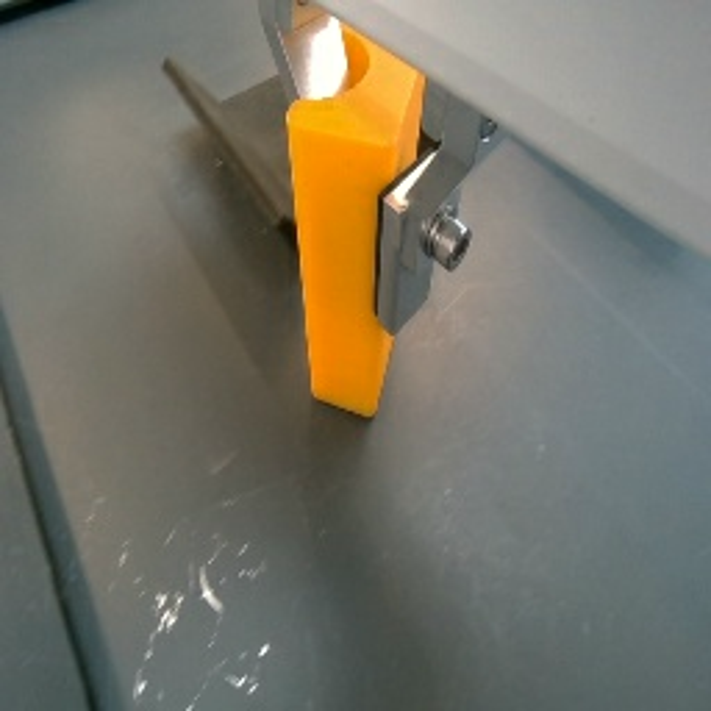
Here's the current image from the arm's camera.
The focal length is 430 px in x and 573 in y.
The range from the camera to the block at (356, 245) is 5.3 inches.
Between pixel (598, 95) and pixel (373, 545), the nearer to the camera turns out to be pixel (598, 95).
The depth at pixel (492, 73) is 2.8 inches.
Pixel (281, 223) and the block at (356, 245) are 2.5 inches apart.
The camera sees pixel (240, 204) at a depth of 9.5 inches.
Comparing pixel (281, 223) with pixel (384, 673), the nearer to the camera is pixel (384, 673).
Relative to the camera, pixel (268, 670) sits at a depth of 5.7 inches.
